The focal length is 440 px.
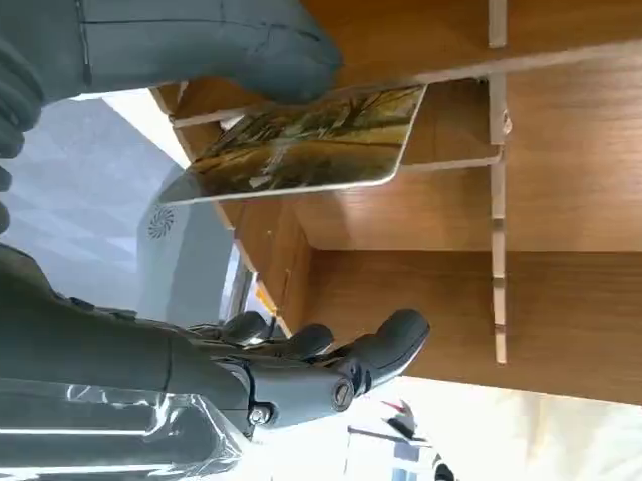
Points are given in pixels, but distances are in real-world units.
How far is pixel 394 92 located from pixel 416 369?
0.133m

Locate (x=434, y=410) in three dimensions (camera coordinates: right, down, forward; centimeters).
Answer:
(15.5, 23.3, 59.8)

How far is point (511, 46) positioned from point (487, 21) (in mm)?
11

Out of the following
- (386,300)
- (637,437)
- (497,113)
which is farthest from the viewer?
(637,437)

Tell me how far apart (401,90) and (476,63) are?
1.8cm

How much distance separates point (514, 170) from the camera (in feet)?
0.578

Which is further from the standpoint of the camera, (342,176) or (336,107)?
(336,107)

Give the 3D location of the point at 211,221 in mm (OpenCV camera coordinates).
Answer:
(-319, -54, 1241)

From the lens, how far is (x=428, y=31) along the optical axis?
4.42 inches

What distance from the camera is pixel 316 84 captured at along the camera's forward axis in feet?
0.368

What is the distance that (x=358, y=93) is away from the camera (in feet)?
0.374

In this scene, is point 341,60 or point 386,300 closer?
point 341,60

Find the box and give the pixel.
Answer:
(575, 200)

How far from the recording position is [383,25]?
119mm

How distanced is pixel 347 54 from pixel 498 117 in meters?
0.043

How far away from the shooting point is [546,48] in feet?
0.321

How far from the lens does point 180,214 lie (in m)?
1.166

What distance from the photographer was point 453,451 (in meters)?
0.596
